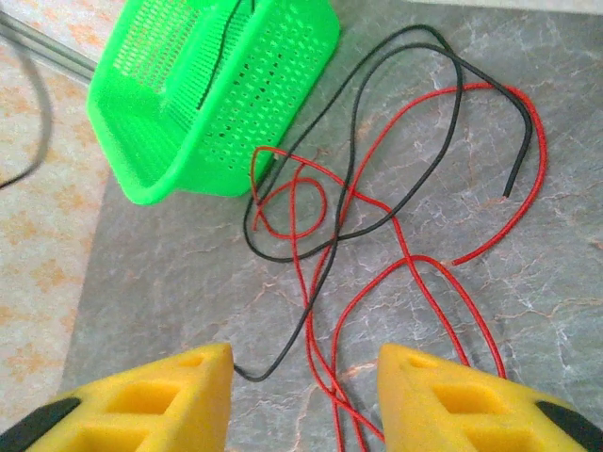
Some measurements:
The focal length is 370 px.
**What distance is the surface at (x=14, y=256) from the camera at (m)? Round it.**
0.60 m

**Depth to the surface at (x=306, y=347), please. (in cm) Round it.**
26 cm

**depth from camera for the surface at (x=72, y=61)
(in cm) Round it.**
70 cm

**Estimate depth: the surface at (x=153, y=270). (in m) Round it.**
0.45 m

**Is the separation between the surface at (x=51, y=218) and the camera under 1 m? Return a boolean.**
true

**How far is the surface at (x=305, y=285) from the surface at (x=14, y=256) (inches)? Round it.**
23 in

